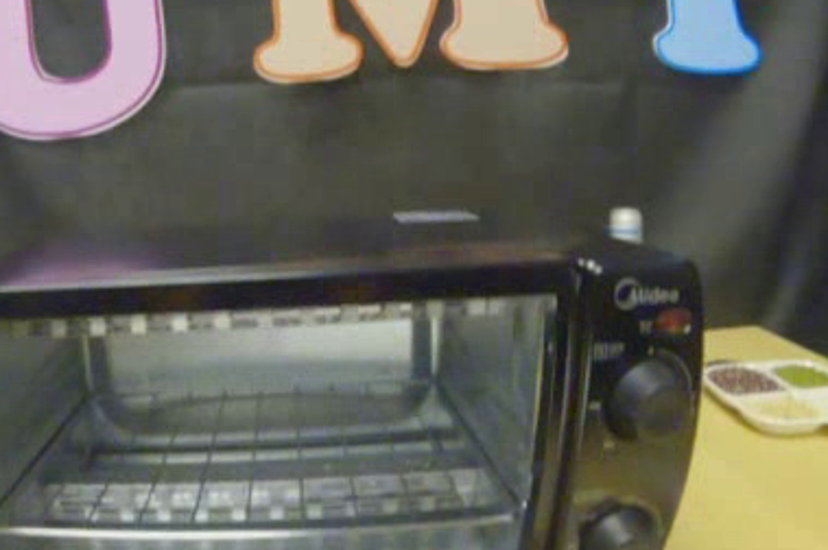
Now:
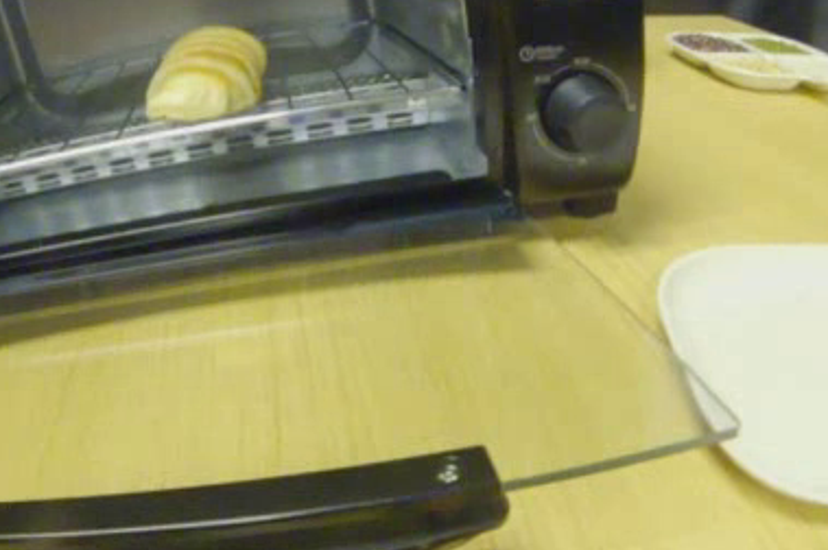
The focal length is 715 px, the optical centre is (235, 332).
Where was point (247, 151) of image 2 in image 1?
[301, 537]
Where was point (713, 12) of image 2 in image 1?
[752, 321]
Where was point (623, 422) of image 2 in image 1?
out of view
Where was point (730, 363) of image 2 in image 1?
out of view
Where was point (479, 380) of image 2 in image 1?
out of view
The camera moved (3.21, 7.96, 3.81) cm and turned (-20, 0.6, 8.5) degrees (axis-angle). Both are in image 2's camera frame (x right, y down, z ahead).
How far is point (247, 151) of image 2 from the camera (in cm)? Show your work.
In image 1: (301, 537)
Lens distortion: too large to triangulate
Depth by eye ≈ 29.5 cm
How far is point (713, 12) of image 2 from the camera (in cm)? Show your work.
In image 1: (752, 321)
Lens distortion: too large to triangulate
Depth by eye ≈ 62.3 cm
